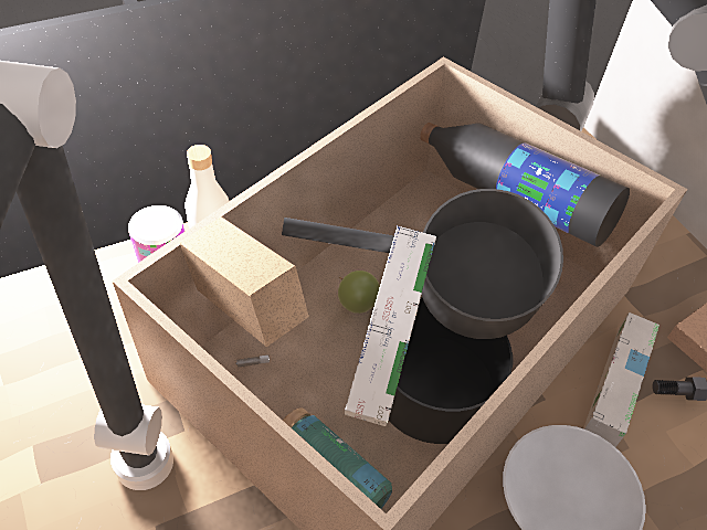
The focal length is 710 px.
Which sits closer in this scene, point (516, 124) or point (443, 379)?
point (443, 379)

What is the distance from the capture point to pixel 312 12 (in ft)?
4.377

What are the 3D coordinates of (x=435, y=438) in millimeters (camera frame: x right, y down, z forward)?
(104, 221, 895)

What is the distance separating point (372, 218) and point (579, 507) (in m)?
0.531

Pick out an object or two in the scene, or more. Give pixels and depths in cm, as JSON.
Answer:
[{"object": "box", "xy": [622, 379], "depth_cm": 93.4}, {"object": "bowl", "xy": [571, 483], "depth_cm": 88.2}]

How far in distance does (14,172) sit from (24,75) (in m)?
0.064

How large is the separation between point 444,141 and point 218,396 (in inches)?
20.31

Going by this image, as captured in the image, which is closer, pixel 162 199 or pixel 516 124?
pixel 516 124

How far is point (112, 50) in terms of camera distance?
1211 millimetres

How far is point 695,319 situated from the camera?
1.016 metres

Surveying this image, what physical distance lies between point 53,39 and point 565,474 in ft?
3.346

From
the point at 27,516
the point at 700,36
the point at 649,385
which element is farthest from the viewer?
the point at 649,385

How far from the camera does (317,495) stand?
701 mm

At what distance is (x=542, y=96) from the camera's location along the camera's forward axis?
3.663 ft

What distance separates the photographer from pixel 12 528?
2.687 feet

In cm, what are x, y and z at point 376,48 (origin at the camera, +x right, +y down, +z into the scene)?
(4.7, -45.1, 146.6)

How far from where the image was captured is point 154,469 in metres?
0.835

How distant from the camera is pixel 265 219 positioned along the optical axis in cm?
92.3
